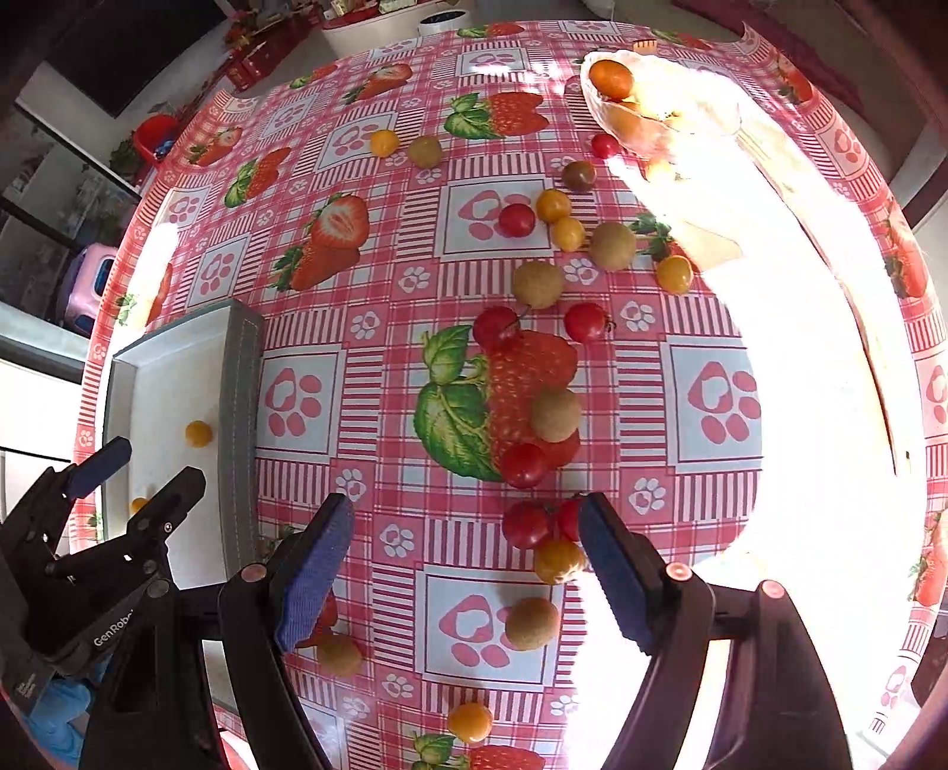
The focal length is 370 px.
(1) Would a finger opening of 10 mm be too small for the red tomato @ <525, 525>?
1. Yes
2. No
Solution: 1
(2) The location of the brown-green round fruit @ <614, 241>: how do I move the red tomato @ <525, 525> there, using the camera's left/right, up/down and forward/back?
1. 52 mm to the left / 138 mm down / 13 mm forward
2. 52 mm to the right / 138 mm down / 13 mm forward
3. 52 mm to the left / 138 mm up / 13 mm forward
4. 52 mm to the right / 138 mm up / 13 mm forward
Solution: 4
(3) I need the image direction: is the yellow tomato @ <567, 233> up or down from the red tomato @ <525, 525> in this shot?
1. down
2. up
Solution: 2
